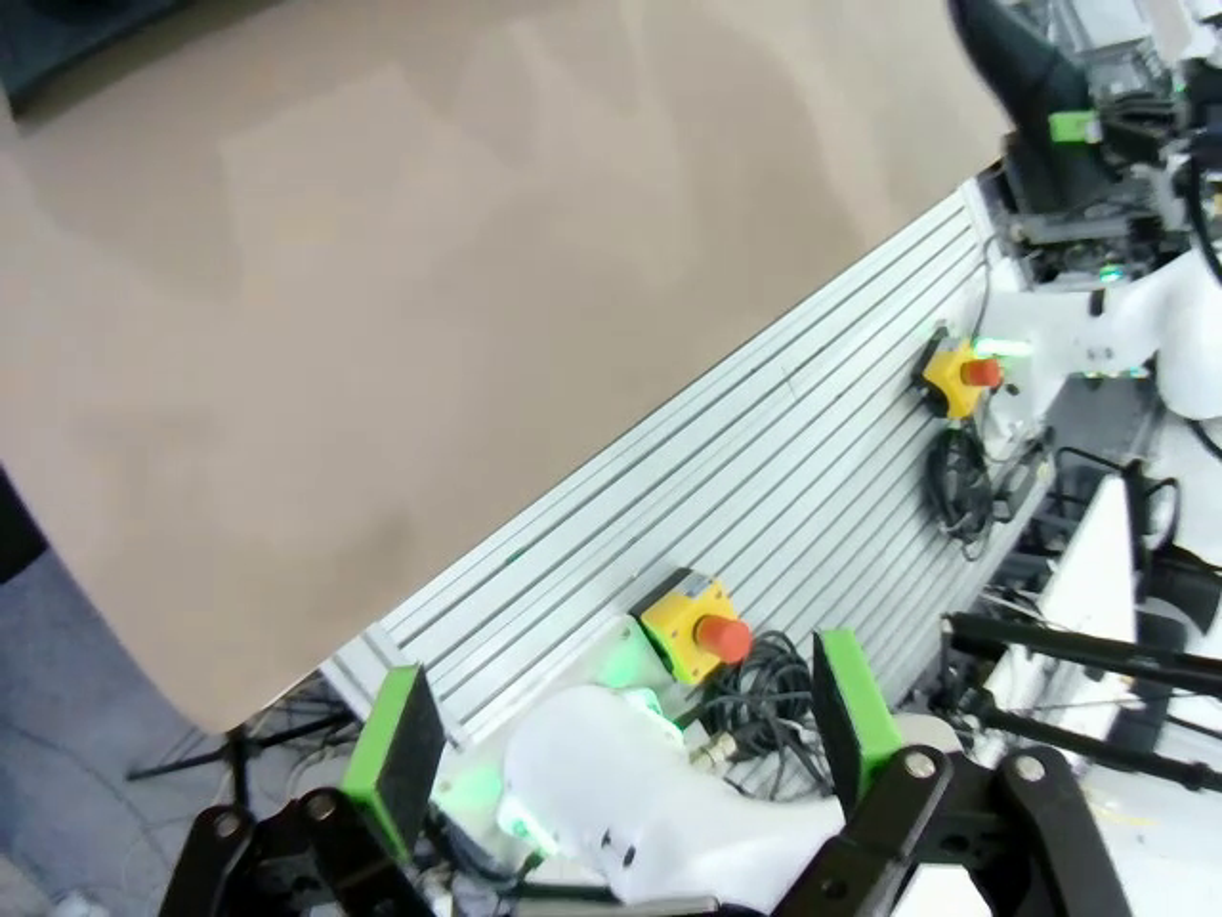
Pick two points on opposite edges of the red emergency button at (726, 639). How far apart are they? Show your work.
Actual size: about 4.9 cm
Endpoints: (696, 634), (751, 644)
Apparent size = sqrt((751 - 696)^2 + (644 - 634)^2) = 56 px
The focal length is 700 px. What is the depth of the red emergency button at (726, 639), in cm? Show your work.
Depth = focal length * actual size / apparent size = 700 * 4.9 / 56 = 61.3 cm
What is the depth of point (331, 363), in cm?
35.7
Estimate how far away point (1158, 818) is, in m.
1.690
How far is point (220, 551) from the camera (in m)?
0.331
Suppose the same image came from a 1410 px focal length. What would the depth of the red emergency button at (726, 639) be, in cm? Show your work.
Depth = focal length * actual size / apparent size = 1410 * 4.9 / 56 = 123.4 cm
